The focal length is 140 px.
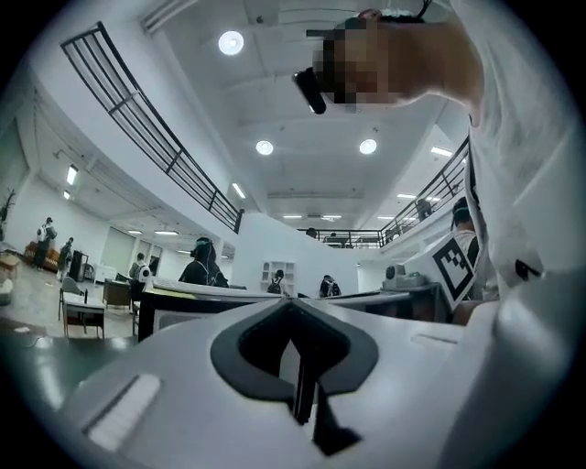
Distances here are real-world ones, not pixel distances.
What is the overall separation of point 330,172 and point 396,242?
12.910 feet

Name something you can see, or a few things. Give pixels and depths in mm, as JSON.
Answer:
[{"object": "hall", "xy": [202, 267], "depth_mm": 1085}]

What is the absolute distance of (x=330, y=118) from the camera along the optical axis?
3.635 metres

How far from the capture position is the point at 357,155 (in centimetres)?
468.4

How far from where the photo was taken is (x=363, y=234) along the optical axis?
6475mm

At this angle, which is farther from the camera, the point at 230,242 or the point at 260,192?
the point at 260,192

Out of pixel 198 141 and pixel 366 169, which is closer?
pixel 198 141

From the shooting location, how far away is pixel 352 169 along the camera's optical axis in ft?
17.408

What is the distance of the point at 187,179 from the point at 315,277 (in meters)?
4.476

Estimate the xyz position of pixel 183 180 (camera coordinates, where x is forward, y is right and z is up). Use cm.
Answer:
(254.4, -236.2, 109.6)

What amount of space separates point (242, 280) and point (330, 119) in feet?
19.623

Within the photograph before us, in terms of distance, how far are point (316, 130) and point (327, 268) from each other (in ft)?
15.417

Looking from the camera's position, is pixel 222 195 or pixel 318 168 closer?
pixel 222 195

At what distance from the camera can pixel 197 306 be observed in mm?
194

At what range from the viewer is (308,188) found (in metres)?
6.724

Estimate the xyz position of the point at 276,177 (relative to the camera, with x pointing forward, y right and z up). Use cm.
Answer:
(623.4, -56.9, 248.2)

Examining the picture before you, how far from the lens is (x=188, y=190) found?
2892 millimetres

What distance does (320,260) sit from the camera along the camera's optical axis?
4.333 meters
